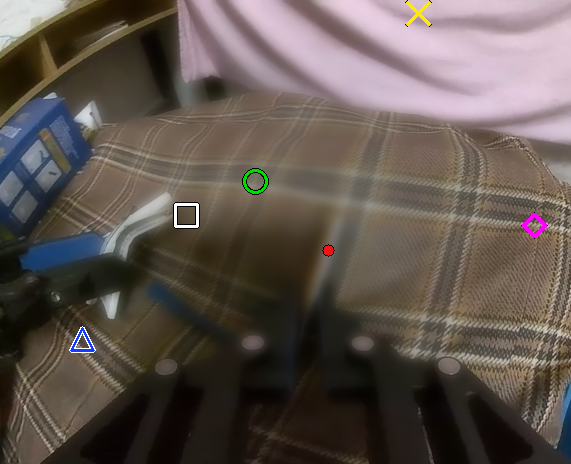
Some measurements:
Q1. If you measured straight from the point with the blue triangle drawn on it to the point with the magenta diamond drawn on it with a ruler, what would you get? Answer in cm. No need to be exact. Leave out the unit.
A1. 24

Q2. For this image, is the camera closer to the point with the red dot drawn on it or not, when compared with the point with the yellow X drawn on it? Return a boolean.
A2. true

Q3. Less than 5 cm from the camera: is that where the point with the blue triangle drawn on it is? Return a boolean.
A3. false

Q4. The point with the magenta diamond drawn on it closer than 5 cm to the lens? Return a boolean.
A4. false

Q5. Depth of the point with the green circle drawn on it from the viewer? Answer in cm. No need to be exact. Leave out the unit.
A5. 15

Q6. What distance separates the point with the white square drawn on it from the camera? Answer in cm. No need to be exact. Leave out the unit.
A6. 16

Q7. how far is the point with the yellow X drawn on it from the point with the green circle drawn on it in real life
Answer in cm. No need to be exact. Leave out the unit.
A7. 64

